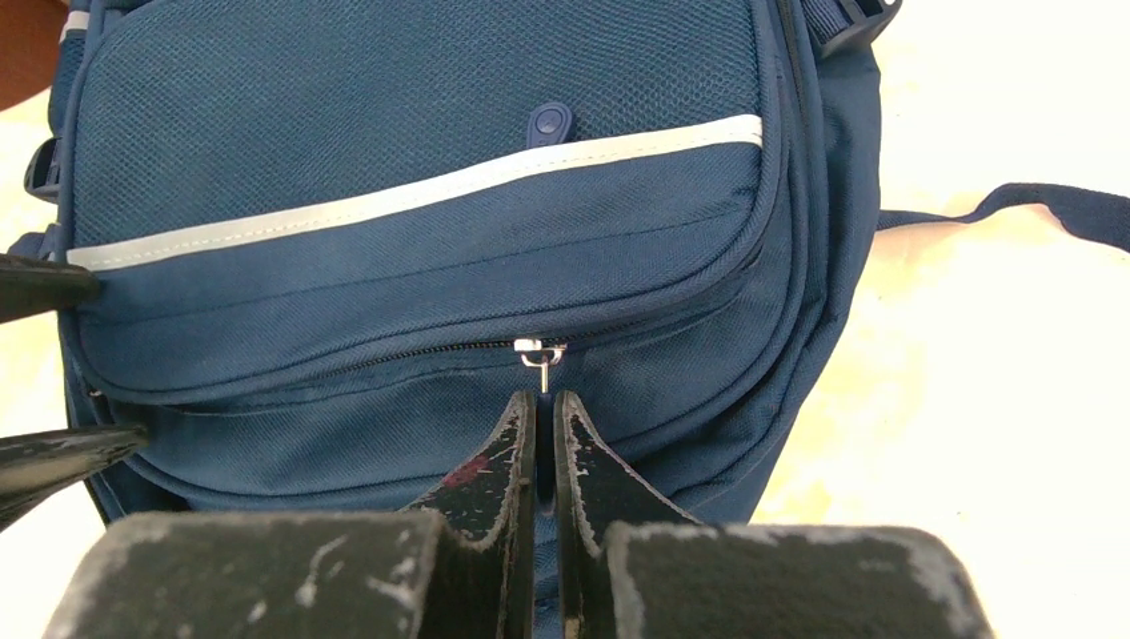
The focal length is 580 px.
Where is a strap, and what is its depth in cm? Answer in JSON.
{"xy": [1093, 213], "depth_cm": 23.9}
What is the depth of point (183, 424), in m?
0.183
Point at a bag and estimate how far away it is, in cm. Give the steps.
Pixel: (379, 187)
Opposite edges: (63, 260), (864, 260)
Span in the image = 864 - 63 = 801 px
True span: about 26.0 cm
Depth = focal length * true span / span in the image = 580 * 26.0 / 801 = 18.8 cm
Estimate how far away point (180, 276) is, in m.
0.184
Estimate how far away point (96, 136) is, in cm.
19.7
